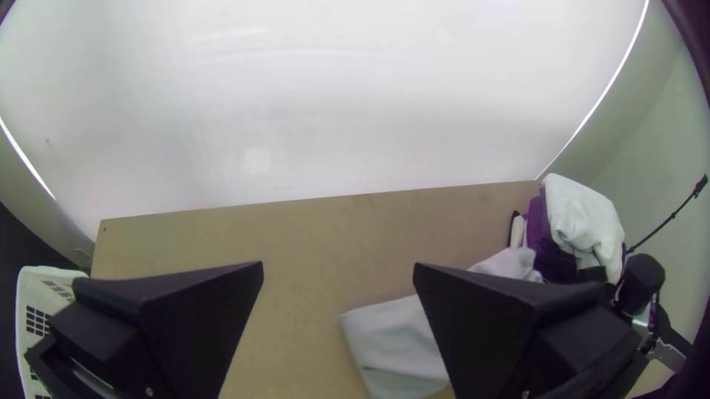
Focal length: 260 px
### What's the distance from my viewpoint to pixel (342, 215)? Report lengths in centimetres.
47.9

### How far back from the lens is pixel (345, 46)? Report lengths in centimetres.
34.9

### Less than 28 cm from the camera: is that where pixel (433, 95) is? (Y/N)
N

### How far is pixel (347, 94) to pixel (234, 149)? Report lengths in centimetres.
24.9

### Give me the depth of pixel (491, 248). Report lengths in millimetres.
475

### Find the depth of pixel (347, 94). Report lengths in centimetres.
43.1

